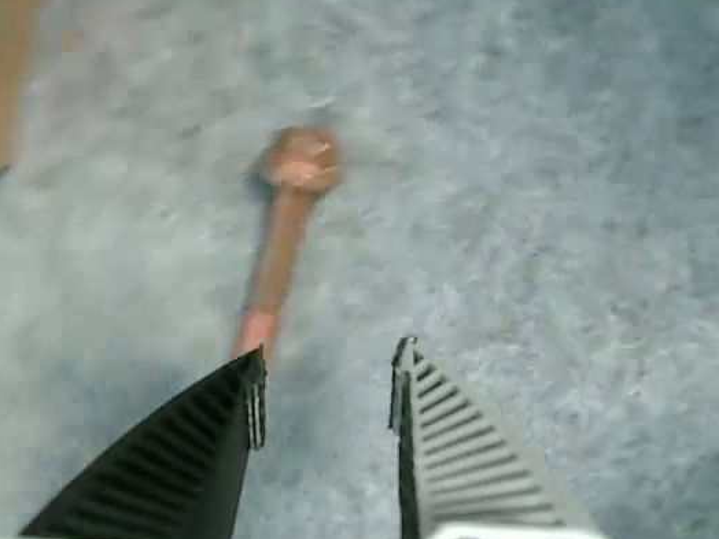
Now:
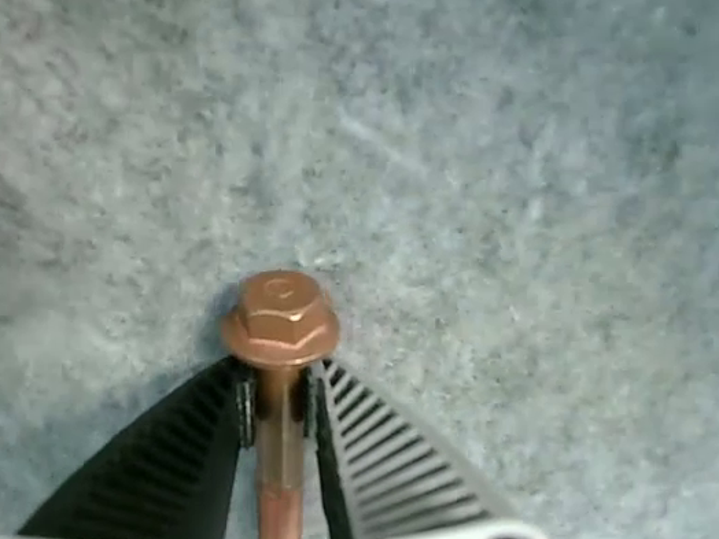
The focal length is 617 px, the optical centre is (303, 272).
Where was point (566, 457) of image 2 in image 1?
[538, 304]
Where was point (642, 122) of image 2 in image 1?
out of view
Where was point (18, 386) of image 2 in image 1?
[102, 211]
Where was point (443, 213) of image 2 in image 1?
[404, 66]
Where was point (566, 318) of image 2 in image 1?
[520, 164]
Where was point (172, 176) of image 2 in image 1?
[203, 40]
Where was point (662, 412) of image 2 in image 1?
[625, 262]
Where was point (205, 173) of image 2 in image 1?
[225, 37]
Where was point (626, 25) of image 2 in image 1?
out of view
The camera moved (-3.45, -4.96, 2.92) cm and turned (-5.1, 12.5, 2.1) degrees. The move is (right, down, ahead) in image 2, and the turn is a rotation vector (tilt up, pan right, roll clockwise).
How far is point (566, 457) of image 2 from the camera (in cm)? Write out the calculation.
Same point in image 1: (538, 304)
Lens distortion: small
Corrected for the turn = (538, 304) rotated by (5.1, -12.5, -2.1) degrees = (393, 243)
Shift in y = 243 - 457 = -214 px
Pixels from centre = 243 - 272 = -29 px
Depth = (focal length · move down - pixels from centre · move ahead) / shift = (617 · (-4.96) - (-29) · 2.92) / (-214) = (-3060.32 - (-84.68)) / (-214) = -2975.64 / (-214) = 13.9 cm
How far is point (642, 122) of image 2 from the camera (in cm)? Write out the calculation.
Same point in image 1: out of view, so can't triangulate
Depth ≈ 10.5 cm
